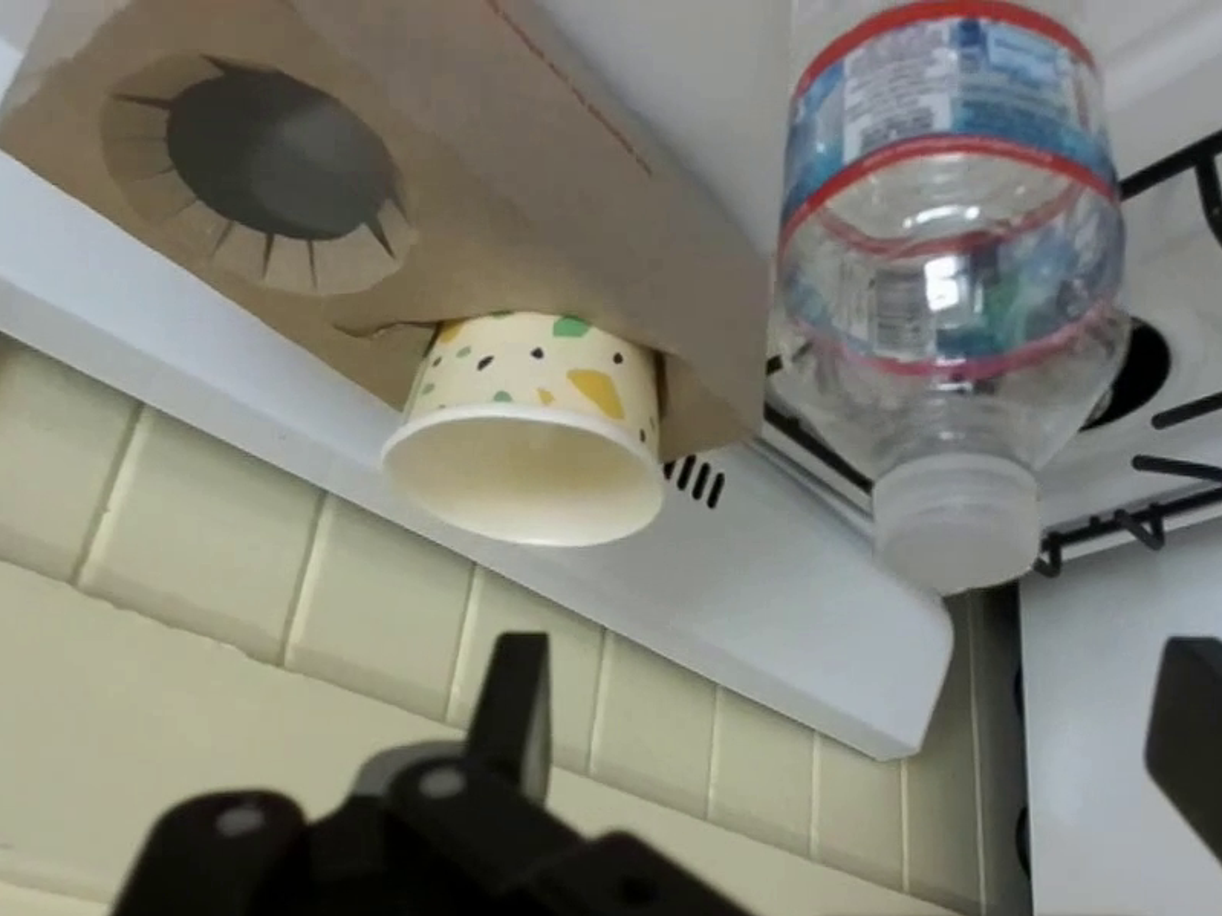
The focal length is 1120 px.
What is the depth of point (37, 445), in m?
0.43
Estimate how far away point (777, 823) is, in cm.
63.4
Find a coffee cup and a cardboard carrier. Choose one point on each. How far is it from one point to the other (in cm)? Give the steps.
Coffee cup: pixel (537, 398), depth ≈ 32.3 cm
Cardboard carrier: pixel (551, 199), depth ≈ 31.4 cm
Gap across the image ≈ 5.5 cm
Depth gap = 32.3 − 31.4 = 0.9 cm
Straight-line distance = √(gap across the image² + depth gap²) = √(5.5² + 0.9²) = 5.6 cm
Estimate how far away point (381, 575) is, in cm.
50.9
